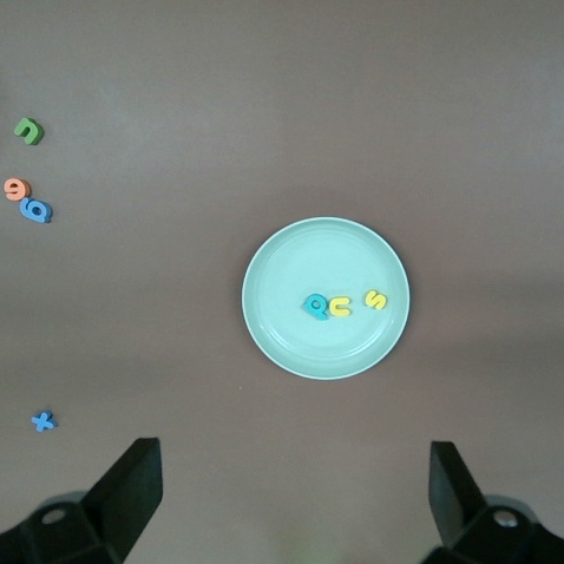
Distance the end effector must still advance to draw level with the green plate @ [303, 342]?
40.5 centimeters.

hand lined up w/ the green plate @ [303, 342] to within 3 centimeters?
No.

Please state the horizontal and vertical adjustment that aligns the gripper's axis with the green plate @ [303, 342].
Left by 1.8 centimeters; down by 6.0 centimeters.

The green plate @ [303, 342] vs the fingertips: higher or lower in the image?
Higher.

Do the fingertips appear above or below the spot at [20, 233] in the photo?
Below.

